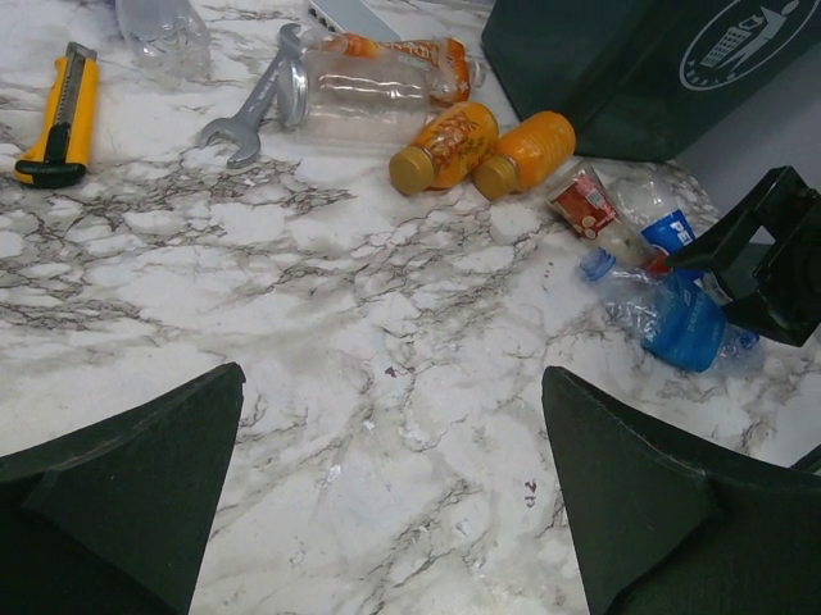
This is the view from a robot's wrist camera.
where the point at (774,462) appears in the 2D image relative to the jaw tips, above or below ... Below.
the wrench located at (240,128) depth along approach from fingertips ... 31.8 centimetres.
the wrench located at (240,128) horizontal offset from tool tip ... Left: 14.3 centimetres.
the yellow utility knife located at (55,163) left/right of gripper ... Left.
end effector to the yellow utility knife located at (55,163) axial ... 21.5 centimetres.
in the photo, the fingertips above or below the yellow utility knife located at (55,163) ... Below.
